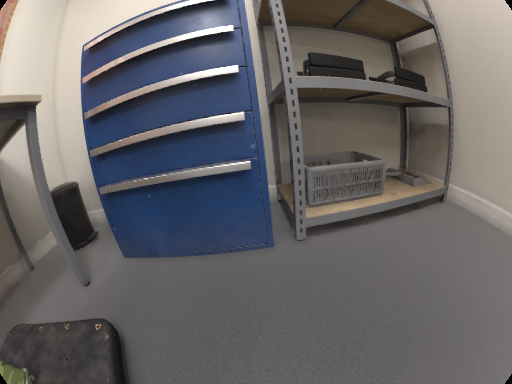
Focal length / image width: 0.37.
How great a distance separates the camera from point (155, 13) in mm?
362

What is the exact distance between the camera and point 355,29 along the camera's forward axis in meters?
0.782

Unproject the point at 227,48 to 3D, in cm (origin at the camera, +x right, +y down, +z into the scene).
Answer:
(-8.8, -44.5, 46.5)

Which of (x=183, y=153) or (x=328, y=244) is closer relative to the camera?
(x=183, y=153)

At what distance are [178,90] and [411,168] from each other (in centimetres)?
154.5

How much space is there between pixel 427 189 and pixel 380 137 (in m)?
0.485

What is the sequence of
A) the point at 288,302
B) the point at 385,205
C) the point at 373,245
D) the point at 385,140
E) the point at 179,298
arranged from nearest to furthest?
the point at 288,302, the point at 179,298, the point at 373,245, the point at 385,205, the point at 385,140

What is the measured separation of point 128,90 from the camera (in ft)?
1.560

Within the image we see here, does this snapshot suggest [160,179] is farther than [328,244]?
No

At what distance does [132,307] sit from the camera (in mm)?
430

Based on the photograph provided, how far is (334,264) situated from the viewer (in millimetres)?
554

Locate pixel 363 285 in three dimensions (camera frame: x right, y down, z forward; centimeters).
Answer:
(31.1, 27.1, 44.1)

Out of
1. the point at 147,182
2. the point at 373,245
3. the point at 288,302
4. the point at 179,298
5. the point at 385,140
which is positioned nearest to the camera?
the point at 288,302

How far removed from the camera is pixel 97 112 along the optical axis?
0.454m

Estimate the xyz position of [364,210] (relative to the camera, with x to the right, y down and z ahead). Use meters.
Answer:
(0.450, 0.077, 0.694)

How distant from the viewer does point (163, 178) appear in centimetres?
55.2

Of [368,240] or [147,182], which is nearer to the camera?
[147,182]

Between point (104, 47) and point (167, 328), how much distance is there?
3.184 ft

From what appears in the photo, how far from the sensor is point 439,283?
1.085ft

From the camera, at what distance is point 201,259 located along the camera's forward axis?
67.0cm

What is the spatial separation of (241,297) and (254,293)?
3.9cm

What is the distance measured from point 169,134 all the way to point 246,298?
0.548m

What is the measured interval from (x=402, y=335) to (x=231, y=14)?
1017 millimetres
